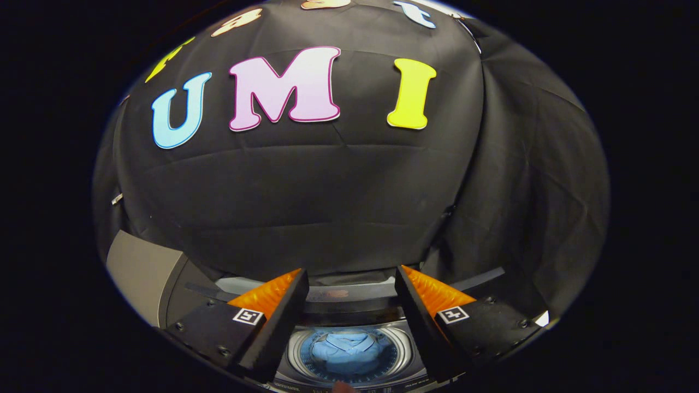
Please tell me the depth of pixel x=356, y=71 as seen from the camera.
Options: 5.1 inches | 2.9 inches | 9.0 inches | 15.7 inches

15.7 inches

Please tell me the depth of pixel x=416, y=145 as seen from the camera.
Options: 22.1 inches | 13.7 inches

22.1 inches

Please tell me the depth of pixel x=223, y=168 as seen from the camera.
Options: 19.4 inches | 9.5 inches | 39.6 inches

19.4 inches

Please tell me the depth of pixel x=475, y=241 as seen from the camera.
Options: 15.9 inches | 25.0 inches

25.0 inches

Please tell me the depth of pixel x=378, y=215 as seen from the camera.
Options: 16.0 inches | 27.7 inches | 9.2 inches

27.7 inches

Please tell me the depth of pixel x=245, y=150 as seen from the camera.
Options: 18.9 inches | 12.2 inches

18.9 inches

